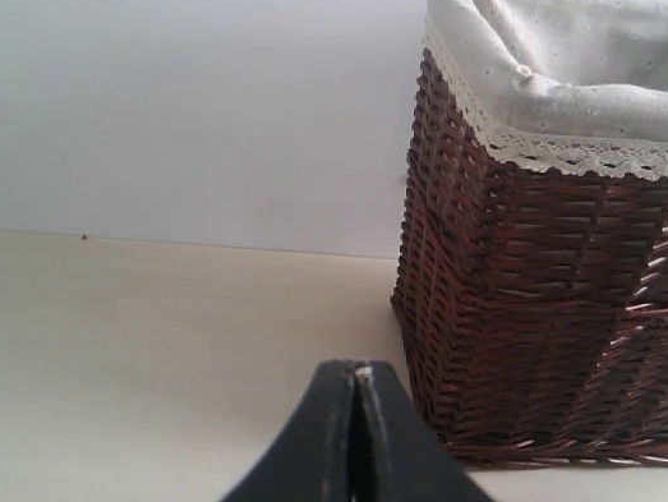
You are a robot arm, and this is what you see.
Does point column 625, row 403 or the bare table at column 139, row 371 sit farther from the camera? The bare table at column 139, row 371 is farther.
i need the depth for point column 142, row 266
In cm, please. Its depth is about 74.6 centimetres.
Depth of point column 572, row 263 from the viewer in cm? Roughly 42.2 centimetres from the viewpoint.
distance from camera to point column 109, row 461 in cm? Depth: 54.0 centimetres.
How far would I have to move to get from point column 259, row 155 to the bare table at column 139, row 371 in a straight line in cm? About 26.8 centimetres, straight-line.
